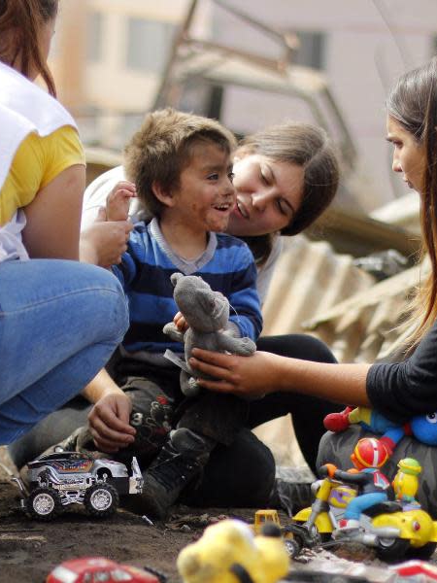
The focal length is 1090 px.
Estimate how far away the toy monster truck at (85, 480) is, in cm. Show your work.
Opposite edges: (13, 480), (142, 474)
Real span ≈ 33.9 cm
Span in the image = sqrt((142 - 13)^2 + (480 - 474)^2) = 129 px
Depth = focal length * real span / span in the image = 1090 * 33.9 / 129 = 286.4 cm
